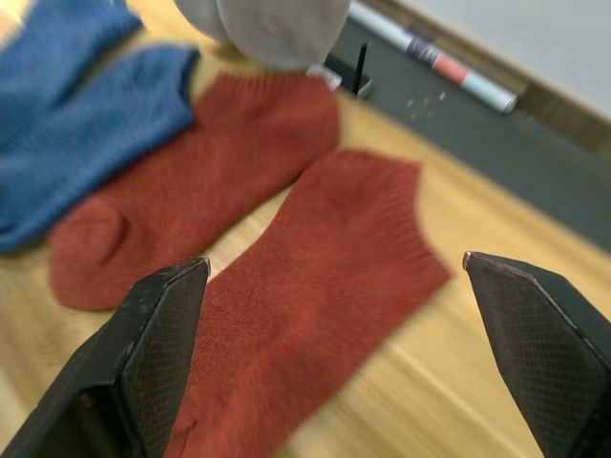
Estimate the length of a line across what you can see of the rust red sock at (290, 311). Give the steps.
Real size ≈ 8.1 cm
Edges: (237, 258), (354, 373)
Size in pixels = √((354 - 237)² + (373 - 258)²) = 164 px
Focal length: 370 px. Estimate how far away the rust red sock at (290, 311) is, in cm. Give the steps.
Distance = focal length · real size / size in pixels = 370 · 8.1 / 164 = 18.3 cm
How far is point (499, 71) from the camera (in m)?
1.001
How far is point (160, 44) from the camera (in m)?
0.256
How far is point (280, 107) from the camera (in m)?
0.234
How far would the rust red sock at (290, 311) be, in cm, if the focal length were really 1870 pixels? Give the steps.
Distance = focal length · real size / size in pixels = 1870 · 8.1 / 164 = 92.4 cm
